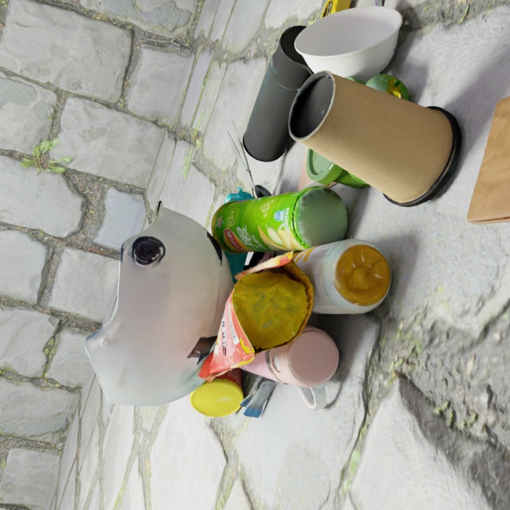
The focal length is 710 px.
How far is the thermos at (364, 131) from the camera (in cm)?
60.5
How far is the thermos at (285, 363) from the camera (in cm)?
77.1
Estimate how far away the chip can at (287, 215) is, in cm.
84.8
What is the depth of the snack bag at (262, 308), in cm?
72.2
